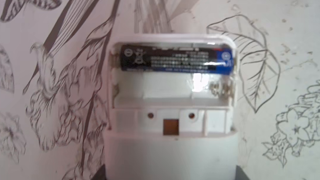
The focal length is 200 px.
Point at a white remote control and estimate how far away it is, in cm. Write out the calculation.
Pixel: (170, 167)
Endpoints: (105, 138), (237, 139)
Apparent size = sqrt((237 - 105)^2 + (139 - 138)^2) = 132 px
Physical size: about 5.1 cm
Depth = focal length * physical size / apparent size = 200 * 5.1 / 132 = 7.7 cm
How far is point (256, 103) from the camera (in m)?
0.138
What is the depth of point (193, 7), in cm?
15.2
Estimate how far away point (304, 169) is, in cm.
13.0
